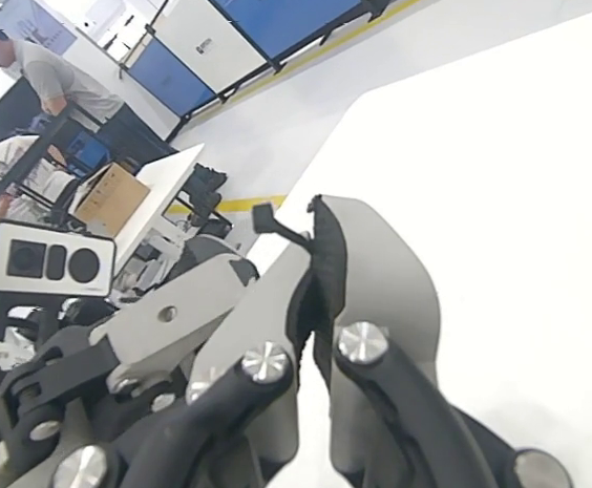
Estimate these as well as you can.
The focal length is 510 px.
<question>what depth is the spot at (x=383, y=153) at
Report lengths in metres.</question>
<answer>About 0.54 m.</answer>
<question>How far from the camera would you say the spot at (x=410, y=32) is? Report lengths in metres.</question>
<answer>It's 2.35 m away.</answer>
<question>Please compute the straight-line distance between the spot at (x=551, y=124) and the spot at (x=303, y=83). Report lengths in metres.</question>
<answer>Close to 2.86 m.</answer>
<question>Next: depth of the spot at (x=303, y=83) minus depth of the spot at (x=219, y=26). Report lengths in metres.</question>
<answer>Estimated -0.68 m.</answer>
